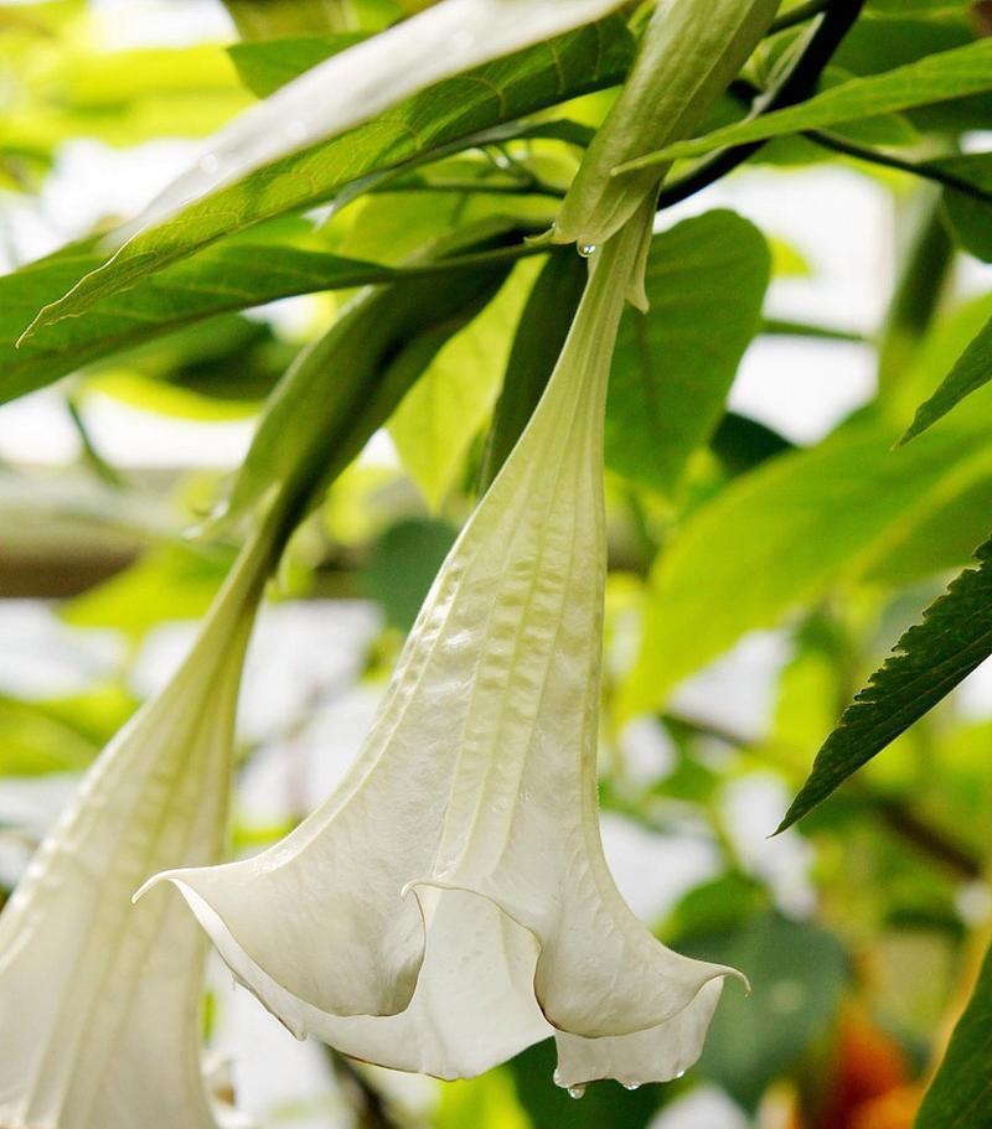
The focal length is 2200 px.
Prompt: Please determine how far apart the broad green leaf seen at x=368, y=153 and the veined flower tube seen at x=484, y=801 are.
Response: Best guess: 6.1 in.

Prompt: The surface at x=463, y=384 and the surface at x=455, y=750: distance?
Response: I'd say 10.5 in.

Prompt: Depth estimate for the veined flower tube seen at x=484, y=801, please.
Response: 19.5 in.

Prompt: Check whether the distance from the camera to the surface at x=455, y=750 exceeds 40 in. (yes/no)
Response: No.

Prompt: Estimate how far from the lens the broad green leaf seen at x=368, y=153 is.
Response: It's about 20.5 in away.

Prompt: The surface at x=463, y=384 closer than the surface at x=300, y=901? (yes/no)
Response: No.

